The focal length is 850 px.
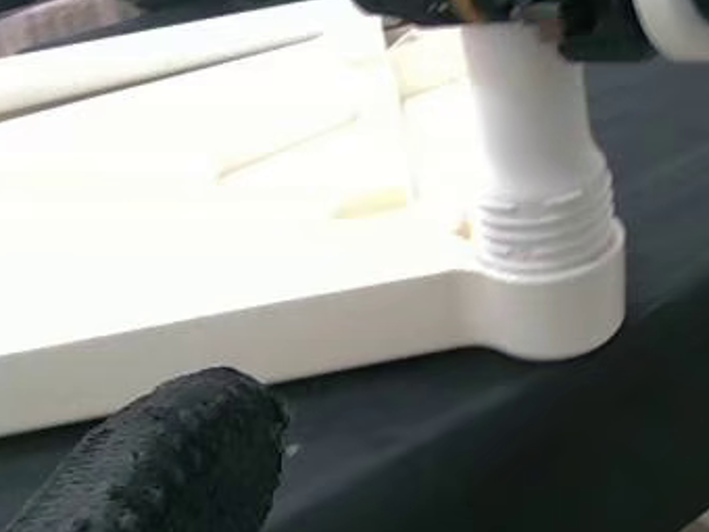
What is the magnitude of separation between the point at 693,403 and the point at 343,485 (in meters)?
0.142

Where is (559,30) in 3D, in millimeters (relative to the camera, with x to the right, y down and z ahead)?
(56, -64, 227)

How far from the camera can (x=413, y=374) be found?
0.316 meters

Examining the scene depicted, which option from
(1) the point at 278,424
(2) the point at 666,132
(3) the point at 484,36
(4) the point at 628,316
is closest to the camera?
(1) the point at 278,424

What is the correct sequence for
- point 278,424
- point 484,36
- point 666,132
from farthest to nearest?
point 666,132 → point 484,36 → point 278,424

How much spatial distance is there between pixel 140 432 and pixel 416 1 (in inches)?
7.25

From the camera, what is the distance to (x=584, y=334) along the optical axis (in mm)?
294

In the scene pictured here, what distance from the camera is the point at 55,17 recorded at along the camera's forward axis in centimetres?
108.3

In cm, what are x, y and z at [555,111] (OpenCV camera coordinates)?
(6.3, -4.8, 26.0)

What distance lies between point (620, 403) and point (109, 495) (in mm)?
260

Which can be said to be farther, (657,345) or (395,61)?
(395,61)

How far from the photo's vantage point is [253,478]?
95 millimetres

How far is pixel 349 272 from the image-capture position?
31.7 cm

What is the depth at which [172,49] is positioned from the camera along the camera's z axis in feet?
1.975

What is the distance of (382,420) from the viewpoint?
0.299 metres

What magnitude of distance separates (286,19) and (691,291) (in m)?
0.365

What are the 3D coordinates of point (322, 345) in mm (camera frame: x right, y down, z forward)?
(-11, 29, 317)

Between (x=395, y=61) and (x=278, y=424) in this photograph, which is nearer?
(x=278, y=424)

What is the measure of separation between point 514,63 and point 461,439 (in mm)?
126

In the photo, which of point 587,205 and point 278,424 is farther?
point 587,205

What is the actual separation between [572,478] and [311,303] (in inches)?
4.52

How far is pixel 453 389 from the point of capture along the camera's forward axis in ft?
0.997

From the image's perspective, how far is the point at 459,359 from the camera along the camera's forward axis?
318mm
